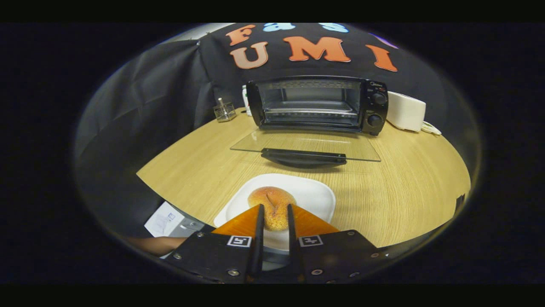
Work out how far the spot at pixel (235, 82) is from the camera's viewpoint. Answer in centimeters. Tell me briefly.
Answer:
Depth: 81.8 cm.
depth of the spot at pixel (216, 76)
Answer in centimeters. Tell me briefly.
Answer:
Roughly 80.9 cm.
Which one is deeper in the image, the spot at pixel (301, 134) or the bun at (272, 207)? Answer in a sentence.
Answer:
It's the spot at pixel (301, 134).
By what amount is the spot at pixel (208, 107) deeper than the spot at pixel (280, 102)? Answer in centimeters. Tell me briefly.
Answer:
Something like 49.0 cm.
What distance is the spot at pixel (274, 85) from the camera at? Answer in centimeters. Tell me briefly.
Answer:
Roughly 31.3 cm from the viewpoint.
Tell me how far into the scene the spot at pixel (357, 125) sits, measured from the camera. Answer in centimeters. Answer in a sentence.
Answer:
I'd estimate 30.0 cm.
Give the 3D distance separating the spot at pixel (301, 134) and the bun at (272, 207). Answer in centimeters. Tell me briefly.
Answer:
Just about 27.7 cm.
